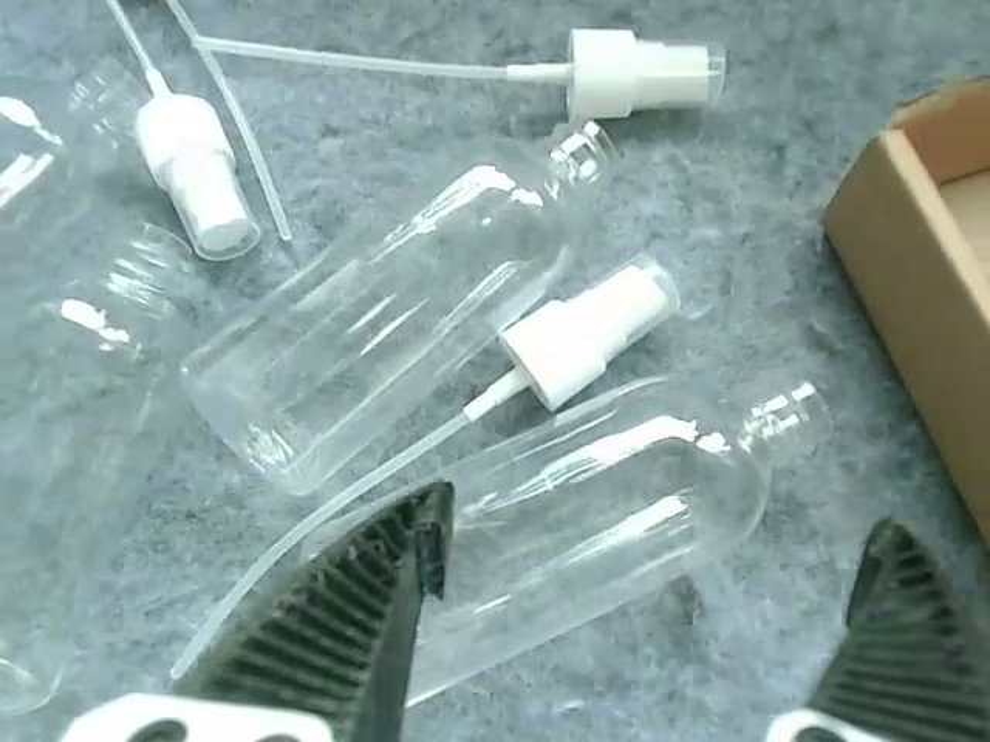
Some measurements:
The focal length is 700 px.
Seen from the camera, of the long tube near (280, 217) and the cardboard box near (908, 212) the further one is the long tube.
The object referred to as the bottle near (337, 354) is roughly 5.1 inches long.
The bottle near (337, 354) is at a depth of 7.3 inches.
